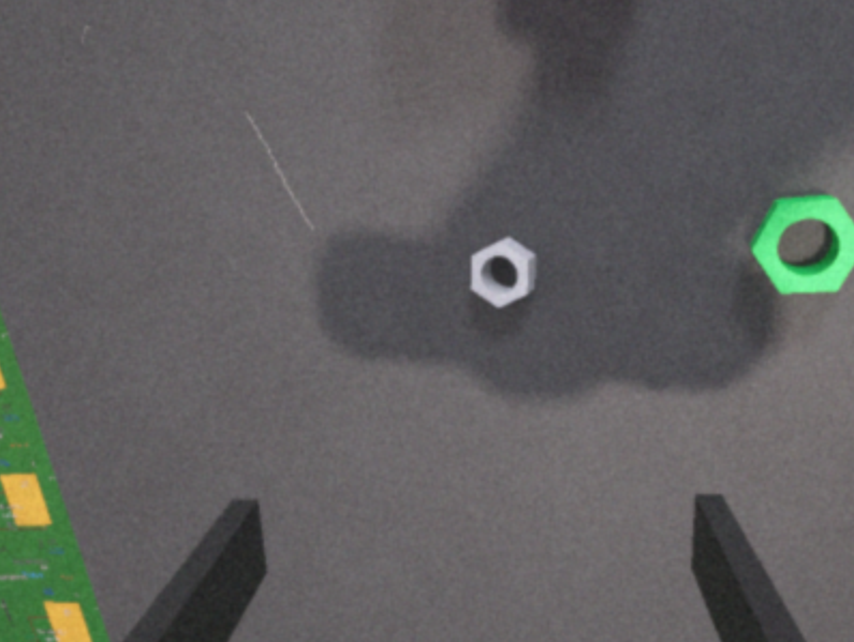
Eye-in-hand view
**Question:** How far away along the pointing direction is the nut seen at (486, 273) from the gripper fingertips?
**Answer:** Close to 9.6 cm.

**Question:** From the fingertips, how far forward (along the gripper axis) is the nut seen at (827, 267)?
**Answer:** 6.1 cm more.

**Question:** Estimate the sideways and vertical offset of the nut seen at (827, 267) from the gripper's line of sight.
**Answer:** 9.7 cm right and 4.7 cm up.

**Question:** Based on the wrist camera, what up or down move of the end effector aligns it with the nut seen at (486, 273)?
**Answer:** 3.7 cm up relative to the gripper axis.

